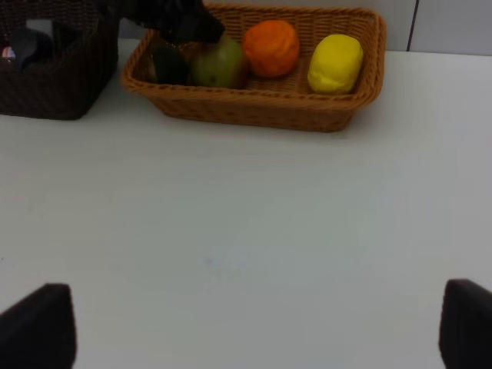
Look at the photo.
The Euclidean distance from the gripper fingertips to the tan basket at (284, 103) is 38.8 centimeters.
